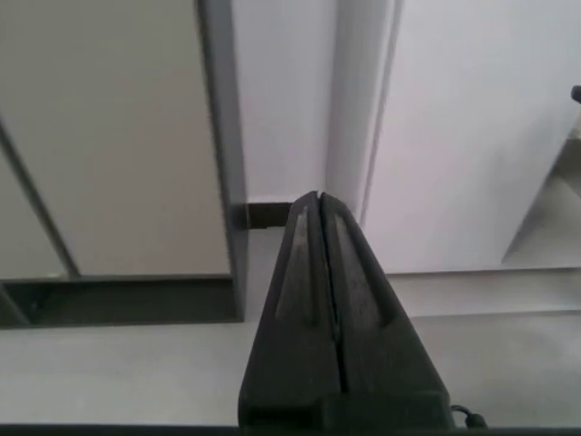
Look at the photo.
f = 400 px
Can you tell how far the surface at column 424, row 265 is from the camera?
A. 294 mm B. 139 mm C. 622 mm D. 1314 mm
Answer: C.
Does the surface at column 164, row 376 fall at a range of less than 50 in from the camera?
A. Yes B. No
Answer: A.
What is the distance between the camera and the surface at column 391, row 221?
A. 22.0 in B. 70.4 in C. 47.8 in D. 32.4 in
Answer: A.
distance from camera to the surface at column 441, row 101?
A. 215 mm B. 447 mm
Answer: B.
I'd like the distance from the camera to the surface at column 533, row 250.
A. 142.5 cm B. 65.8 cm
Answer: B.
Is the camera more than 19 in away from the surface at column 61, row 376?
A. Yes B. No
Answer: A.
